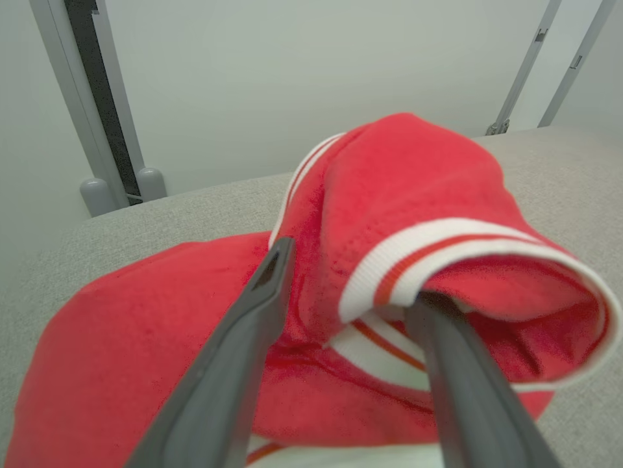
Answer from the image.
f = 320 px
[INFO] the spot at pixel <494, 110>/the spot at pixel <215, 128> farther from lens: spot at pixel <494, 110>
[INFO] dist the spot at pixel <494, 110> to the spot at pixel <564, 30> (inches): 10.5
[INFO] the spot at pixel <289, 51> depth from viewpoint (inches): 21.1
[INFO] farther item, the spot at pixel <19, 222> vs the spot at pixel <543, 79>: spot at pixel <543, 79>
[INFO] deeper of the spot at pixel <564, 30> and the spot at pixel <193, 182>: spot at pixel <564, 30>
